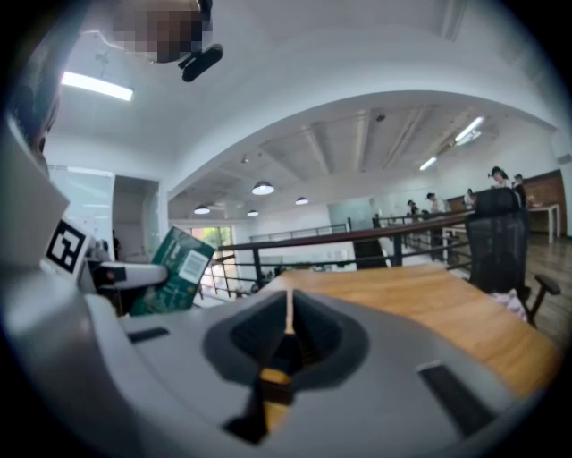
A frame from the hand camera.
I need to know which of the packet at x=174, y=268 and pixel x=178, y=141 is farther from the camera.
Pixel x=178, y=141.

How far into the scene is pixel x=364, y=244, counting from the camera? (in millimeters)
5042 millimeters.

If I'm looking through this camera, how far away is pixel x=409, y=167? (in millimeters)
4899 millimeters.

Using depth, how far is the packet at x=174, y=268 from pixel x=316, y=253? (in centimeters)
717.5 centimeters.

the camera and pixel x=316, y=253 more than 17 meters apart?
Nope.

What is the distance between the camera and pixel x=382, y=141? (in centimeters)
362.4 centimeters.

